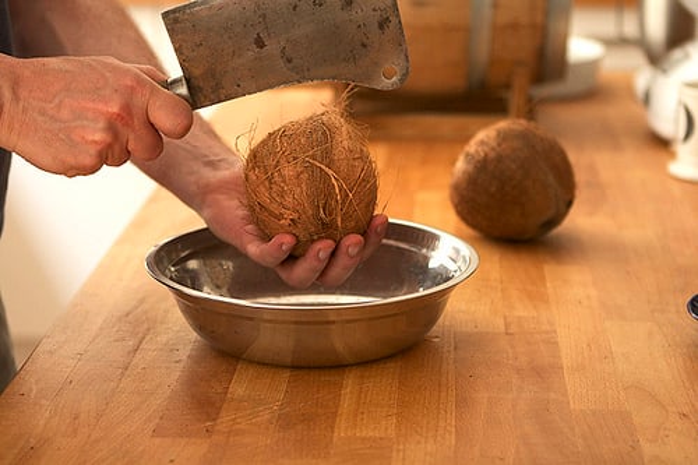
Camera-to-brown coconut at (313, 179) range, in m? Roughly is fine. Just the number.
1.6
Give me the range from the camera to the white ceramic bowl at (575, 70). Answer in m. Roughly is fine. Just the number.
2.5
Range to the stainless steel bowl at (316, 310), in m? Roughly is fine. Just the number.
1.5
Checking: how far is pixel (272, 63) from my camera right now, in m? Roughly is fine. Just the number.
1.6
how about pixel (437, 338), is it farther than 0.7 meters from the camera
Yep.
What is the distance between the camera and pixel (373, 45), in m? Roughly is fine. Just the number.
1.6
